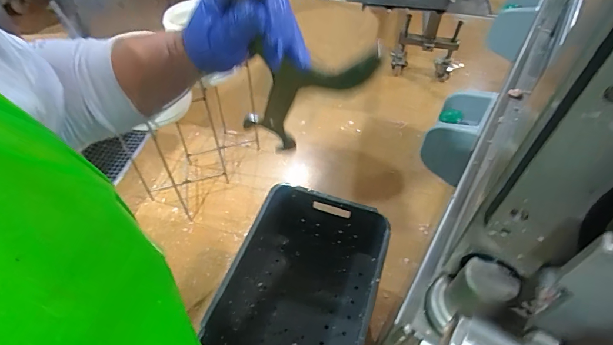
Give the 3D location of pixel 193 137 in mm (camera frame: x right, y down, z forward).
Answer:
(-573, -177, 1892)

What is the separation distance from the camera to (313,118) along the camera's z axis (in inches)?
77.39

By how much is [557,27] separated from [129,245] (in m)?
1.044

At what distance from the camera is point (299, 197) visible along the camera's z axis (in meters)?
1.122

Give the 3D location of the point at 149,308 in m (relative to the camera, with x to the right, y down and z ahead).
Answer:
(-0.105, 0.091, 0.250)

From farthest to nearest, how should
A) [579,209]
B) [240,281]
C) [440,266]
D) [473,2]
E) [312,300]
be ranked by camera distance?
1. [473,2]
2. [312,300]
3. [240,281]
4. [440,266]
5. [579,209]

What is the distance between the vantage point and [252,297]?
112.3 cm

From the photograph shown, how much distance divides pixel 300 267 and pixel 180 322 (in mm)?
972

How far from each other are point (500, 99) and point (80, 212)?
2.617ft

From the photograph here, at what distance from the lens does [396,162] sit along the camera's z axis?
1.808m

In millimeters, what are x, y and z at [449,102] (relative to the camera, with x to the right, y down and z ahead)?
(325, -158, 848)

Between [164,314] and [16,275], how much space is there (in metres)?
0.108

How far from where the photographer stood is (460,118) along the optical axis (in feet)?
2.605

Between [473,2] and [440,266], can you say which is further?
[473,2]

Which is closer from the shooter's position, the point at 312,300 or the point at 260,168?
the point at 312,300

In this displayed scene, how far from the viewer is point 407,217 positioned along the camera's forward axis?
5.478 ft

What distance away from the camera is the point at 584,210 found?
0.301 m

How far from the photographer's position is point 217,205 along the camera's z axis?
163.4 centimetres

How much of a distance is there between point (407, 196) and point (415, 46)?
922 mm

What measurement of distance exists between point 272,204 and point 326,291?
31.8cm

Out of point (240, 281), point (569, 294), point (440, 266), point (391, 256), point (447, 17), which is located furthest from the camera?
point (447, 17)

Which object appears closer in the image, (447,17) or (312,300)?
(312,300)

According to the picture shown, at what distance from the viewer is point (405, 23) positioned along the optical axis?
2.264m
